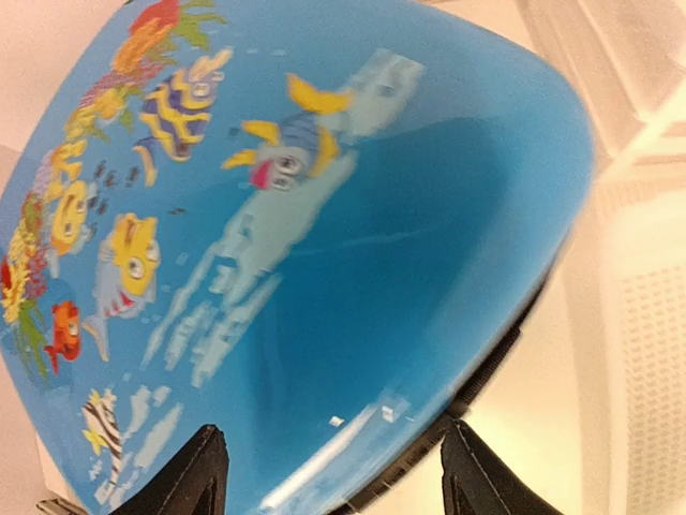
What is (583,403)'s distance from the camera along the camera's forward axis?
0.900 ft

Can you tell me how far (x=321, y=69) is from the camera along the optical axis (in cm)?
15.0

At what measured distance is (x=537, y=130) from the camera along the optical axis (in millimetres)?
119

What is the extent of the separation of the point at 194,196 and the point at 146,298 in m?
0.055

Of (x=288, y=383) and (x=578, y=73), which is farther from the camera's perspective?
(x=578, y=73)

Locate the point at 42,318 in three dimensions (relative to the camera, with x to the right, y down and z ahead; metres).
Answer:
(-0.201, 0.041, 0.196)

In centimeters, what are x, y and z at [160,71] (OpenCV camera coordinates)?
(-10.8, -11.5, 18.9)

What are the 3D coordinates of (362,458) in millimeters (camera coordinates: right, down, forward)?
(10, 75, 125)

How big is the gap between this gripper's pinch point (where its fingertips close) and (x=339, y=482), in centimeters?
4.8

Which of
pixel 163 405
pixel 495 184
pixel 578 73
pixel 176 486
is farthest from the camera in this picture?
pixel 578 73

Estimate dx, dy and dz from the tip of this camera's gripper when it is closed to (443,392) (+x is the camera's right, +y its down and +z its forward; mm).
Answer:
(39, -5, 27)

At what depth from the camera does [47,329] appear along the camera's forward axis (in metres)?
0.192

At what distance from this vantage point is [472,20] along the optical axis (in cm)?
36.5

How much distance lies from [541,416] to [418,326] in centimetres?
26.4

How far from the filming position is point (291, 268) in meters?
0.139

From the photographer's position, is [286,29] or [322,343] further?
[286,29]

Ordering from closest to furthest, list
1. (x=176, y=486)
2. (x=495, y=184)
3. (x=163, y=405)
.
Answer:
(x=176, y=486)
(x=495, y=184)
(x=163, y=405)

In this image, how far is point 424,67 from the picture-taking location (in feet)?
0.443

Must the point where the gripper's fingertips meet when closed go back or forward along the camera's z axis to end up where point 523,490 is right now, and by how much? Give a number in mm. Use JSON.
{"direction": "back", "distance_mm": 36}

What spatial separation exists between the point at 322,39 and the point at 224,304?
0.422 feet

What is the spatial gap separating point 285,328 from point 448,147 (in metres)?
0.091

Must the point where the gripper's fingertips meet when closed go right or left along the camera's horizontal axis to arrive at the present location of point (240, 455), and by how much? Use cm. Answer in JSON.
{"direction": "left", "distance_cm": 3.8}

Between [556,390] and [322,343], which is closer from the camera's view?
[322,343]

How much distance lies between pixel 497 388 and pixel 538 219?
245 millimetres

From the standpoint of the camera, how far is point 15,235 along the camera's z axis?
22.6 cm

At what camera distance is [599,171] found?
0.899ft
